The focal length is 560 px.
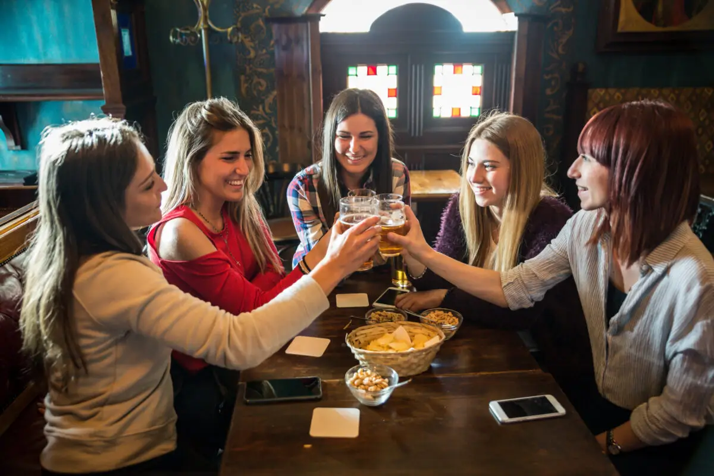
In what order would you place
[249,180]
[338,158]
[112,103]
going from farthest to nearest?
[112,103]
[338,158]
[249,180]

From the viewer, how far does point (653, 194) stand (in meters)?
1.36

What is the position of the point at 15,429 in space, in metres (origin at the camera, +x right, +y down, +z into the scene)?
(-0.99, 0.55, 1.62)

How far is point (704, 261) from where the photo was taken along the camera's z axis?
52.3 inches

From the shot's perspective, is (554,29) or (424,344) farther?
(554,29)

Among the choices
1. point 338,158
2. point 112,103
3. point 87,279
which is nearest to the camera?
point 87,279

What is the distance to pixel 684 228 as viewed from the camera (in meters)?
1.39

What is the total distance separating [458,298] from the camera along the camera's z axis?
171cm

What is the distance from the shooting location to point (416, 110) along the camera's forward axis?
497cm

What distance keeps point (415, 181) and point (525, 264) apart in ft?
8.43

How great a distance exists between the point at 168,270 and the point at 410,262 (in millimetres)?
787

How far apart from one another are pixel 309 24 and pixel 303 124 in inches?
31.1

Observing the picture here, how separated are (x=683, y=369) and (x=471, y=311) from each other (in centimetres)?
57

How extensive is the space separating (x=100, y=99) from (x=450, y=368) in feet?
11.0

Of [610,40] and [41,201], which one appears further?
[610,40]

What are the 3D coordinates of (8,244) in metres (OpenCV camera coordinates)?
(-1.08, 0.02, 1.75)

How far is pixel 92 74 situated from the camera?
3920 mm

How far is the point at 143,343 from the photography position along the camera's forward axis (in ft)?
4.39

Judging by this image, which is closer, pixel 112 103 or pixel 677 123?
pixel 677 123

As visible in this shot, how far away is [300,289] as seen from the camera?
130 cm

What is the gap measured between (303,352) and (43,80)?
11.3 feet

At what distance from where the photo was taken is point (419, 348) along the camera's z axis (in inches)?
54.0

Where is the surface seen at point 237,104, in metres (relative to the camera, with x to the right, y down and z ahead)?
(-0.98, -1.10, 4.61)
